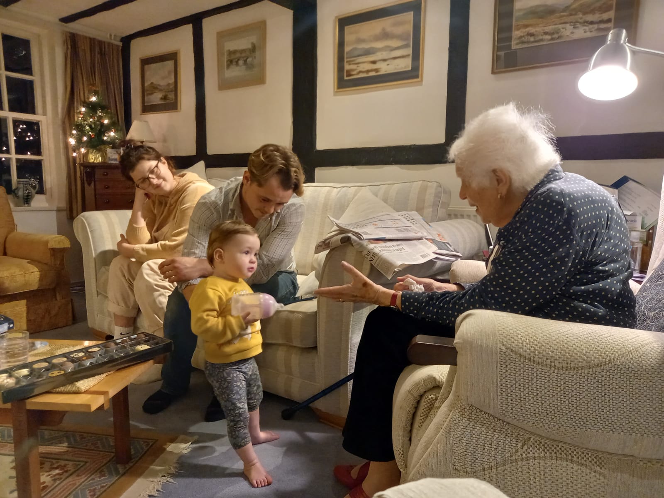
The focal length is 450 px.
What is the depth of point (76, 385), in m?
1.237
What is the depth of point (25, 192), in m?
3.754
